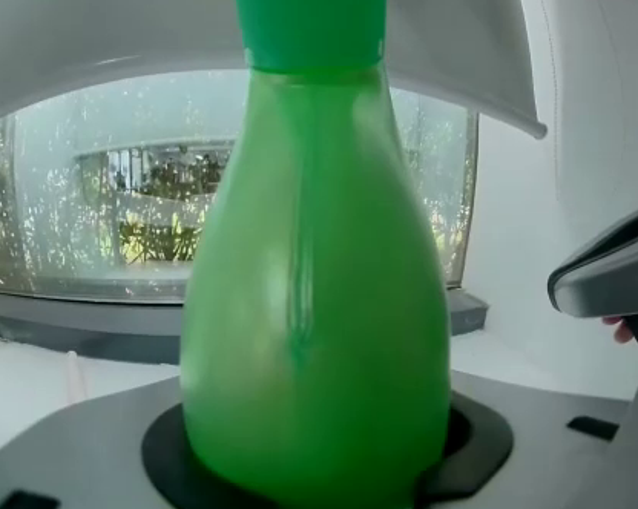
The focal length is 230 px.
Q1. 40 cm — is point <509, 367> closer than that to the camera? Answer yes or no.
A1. yes

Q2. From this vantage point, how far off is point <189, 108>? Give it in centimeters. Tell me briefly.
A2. Point <189, 108> sits 33.9 cm from the camera.

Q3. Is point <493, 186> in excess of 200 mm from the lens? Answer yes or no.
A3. yes

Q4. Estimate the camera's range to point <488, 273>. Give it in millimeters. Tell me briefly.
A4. Looking through the camera, point <488, 273> is about 326 mm away.

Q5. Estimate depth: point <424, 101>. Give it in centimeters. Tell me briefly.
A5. In camera coordinates, point <424, 101> has a depth of 33.3 cm.

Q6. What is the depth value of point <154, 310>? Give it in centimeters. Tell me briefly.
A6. Seen from the camera, point <154, 310> lies at a depth of 29.5 cm.

